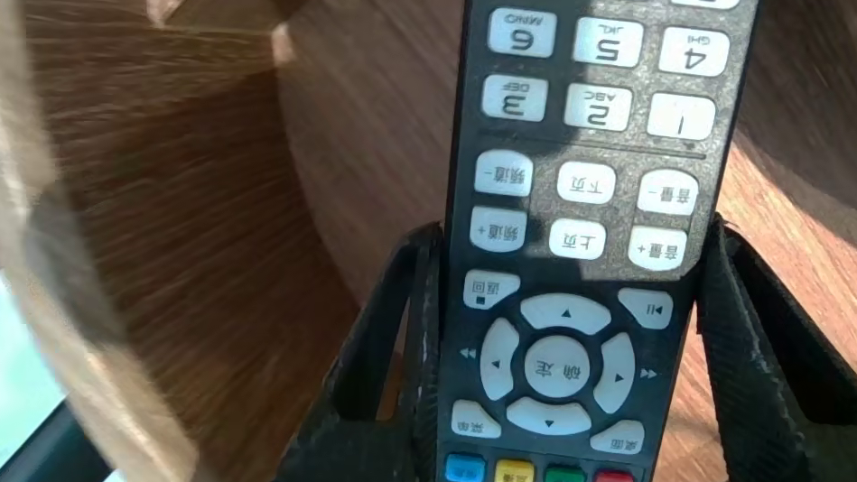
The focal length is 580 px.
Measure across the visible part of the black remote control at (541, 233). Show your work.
Real size ≈ 4.5 cm
Endpoints: (447, 225), (700, 248)
Size in pixels = √((700 - 447)² + (248 - 225)²) = 254 px
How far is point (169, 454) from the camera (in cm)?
12.1
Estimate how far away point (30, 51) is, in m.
0.105
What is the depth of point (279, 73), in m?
0.191
